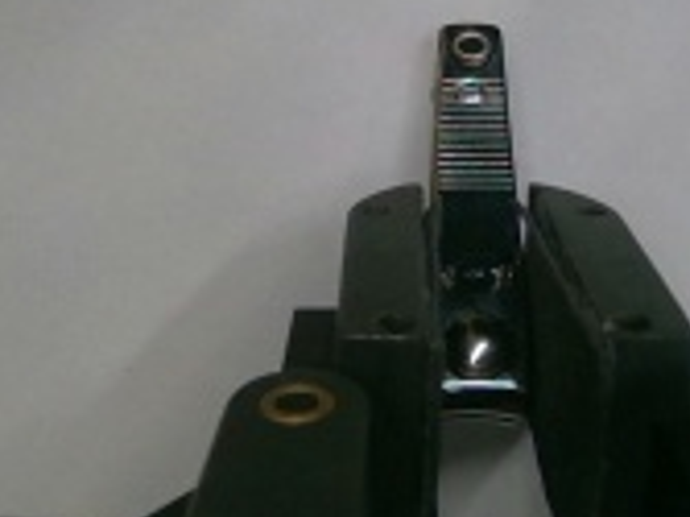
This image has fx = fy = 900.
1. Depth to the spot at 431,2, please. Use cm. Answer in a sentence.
The spot at 431,2 lies at roughly 13.4 cm from the camera.
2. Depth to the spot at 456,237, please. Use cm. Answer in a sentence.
The spot at 456,237 lies at roughly 9.7 cm from the camera.
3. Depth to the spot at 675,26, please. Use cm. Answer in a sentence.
The spot at 675,26 lies at roughly 13.2 cm from the camera.
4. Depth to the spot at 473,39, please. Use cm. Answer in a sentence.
The spot at 473,39 lies at roughly 12.7 cm from the camera.
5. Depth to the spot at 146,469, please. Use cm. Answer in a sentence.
The spot at 146,469 lies at roughly 10.9 cm from the camera.
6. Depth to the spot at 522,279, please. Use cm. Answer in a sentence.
The spot at 522,279 lies at roughly 9.3 cm from the camera.
